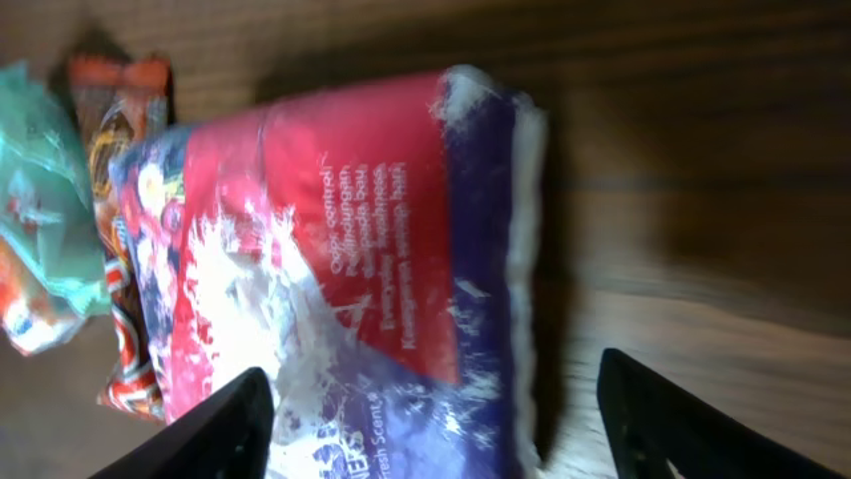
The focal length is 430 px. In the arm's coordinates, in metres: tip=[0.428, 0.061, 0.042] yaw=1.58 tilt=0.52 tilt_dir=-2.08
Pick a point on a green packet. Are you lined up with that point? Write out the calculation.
Green packet: at (48, 230)
Spot straight below the gripper: (494, 318)
Offset right in the image ≈ -0.198 m
Offset up in the image ≈ 0.019 m
Image right, in the arm's axes = (cos(yaw), sin(yaw)) = (cos(1.58), sin(1.58)) = (-0.009, 1.000)
Image up, in the arm's axes = (-sin(yaw), cos(yaw)) = (-1.000, -0.009)
Move = offset right × image right + offset up × image up = -0.198 × (-0.009, 1.000) + 0.019 × (-1.000, -0.009) = (-0.017, -0.198) m
Target = tip + move = (0.428, 0.061) + (-0.017, -0.198) = (0.411, -0.137) m
Length of the move = √((-0.017)² + (-0.198)²) = 0.199 m
Lined up (within 0.02 m)? 0.199 ≥ 0.02, so no
